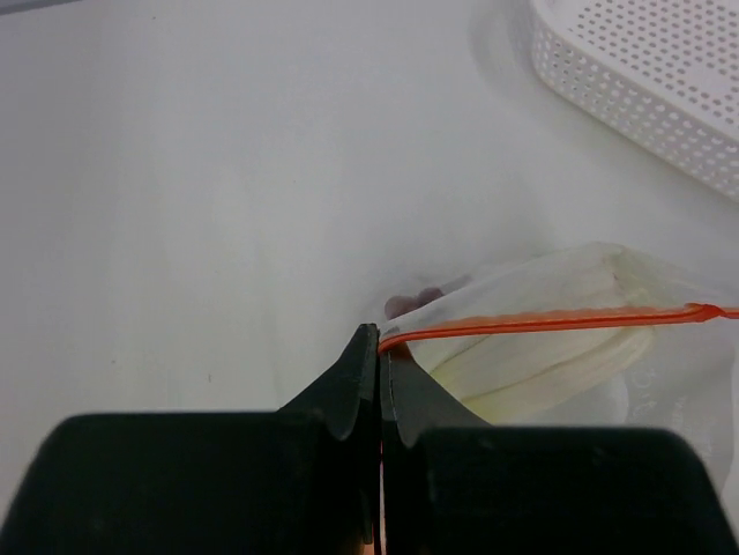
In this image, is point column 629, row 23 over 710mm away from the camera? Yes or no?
no
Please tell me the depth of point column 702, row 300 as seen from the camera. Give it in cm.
36.1cm
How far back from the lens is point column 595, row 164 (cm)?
39.9cm
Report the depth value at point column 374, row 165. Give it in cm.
41.1cm
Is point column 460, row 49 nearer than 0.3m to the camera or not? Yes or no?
no
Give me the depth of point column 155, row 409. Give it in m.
0.367m
